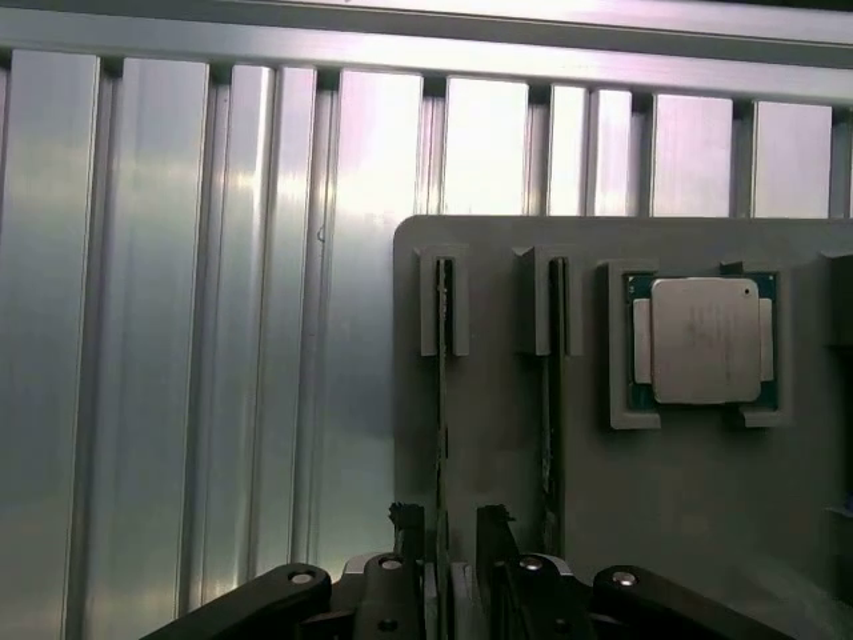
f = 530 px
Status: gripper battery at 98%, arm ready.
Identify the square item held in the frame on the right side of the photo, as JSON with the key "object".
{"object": "computer processor"}
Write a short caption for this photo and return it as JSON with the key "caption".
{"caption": "A black gripper reaching towards a grey holder plate with a processor and thin upright boards, on a ribbed metal surface"}
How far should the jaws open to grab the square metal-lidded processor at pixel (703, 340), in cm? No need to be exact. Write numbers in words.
Four centimetres
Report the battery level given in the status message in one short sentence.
The gripper battery is at 98%.
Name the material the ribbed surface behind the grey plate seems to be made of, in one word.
Metal
